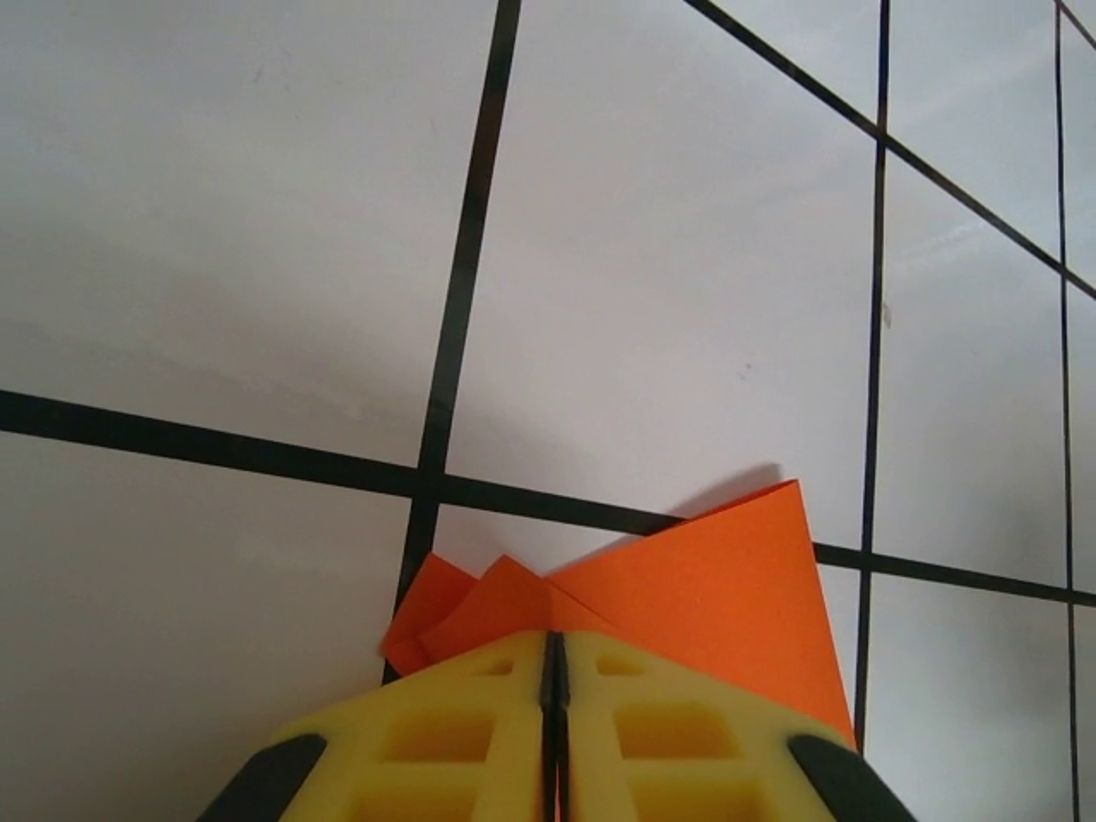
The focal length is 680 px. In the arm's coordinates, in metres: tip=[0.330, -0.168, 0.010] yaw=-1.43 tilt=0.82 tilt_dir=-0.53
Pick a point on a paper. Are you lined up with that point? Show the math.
Paper: pixel (720, 583)
Spot straight below the gripper: (540, 656)
Gap right in the picture ≈ 0.034 m
Gap up in the picture ≈ 0.008 m
Picture right, in the arm's axes = (cos(yaw), sin(yaw)) = (cos(-1.43), sin(-1.43)) = (0.140, -0.990)
Picture up, in the arm's axes = (-sin(yaw), cos(yaw)) = (0.990, 0.140)
Move = gap right · picture right + gap up · picture up = 0.034 · (0.140, -0.990) + 0.008 · (0.990, 0.140) = (0.013, -0.033) m
Target = tip + move = (0.330, -0.168) + (0.013, -0.033) = (0.343, -0.201) m
Length of the move = √(0.013² + (-0.033)²) = 0.035 m
Lined up (within 0.02 m)? 0.035 ≥ 0.02, so no
